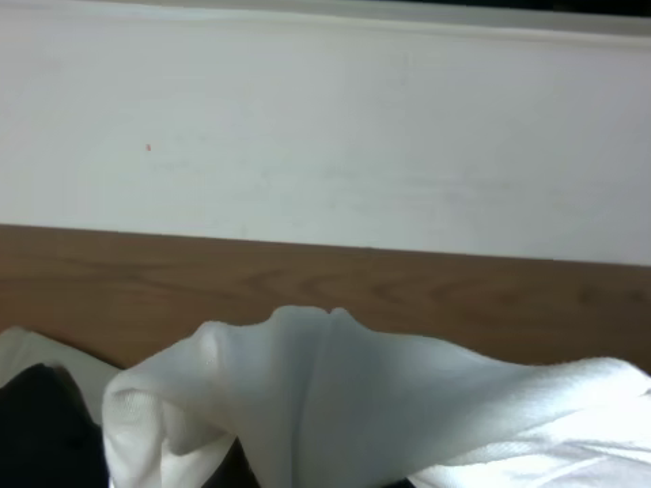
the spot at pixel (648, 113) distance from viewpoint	0.634 m
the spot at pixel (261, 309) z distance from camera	0.643 m
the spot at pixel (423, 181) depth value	0.691 m
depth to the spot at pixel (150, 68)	0.572 m
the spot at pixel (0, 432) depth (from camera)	0.376 m
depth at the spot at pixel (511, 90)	0.607 m
